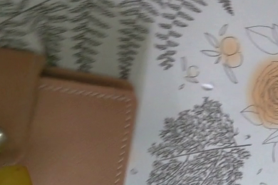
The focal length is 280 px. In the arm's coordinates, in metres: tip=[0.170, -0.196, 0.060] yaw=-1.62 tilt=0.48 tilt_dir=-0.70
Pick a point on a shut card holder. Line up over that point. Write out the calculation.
Shut card holder: pixel (67, 146)
Going straight down, the gripper lands at: (136, 137)
Offset right in the image ≈ -0.033 m
Offset up in the image ≈ 0.004 m
Image right, in the arm's axes = (cos(yaw), sin(yaw)) = (cos(-1.62), sin(-1.62)) = (-0.049, -0.999)
Image up, in the arm's axes = (-sin(yaw), cos(yaw)) = (0.999, -0.049)
Move = offset right * image right + offset up * image up = -0.033 * (-0.049, -0.999) + 0.004 * (0.999, -0.049) = (0.006, 0.033) m
New position = tip + move = (0.170, -0.196) + (0.006, 0.033) = (0.176, -0.163) m
Length of the move = sqrt(0.006^2 + 0.033^2) = 0.034 m
Lined up before the move (within 0.02 m)? 0.034 >= 0.02, so no
